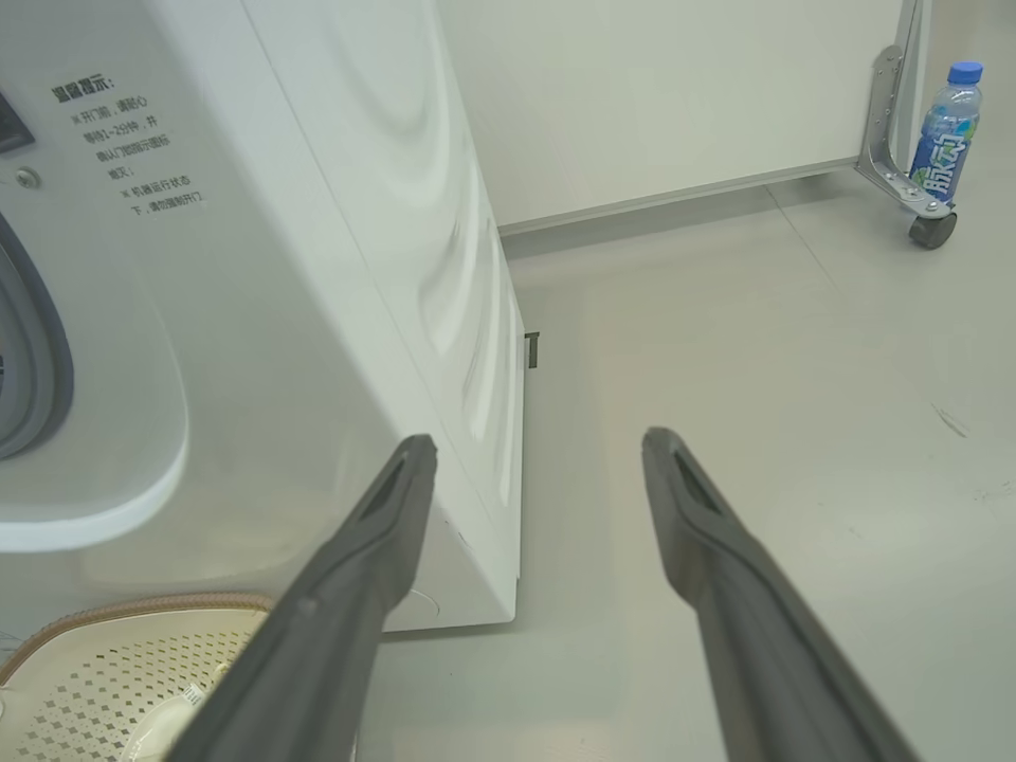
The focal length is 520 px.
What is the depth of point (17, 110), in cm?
17.9
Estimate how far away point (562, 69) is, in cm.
68.9
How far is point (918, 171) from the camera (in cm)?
77.4
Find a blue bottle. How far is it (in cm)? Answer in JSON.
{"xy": [953, 118], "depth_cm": 70.5}
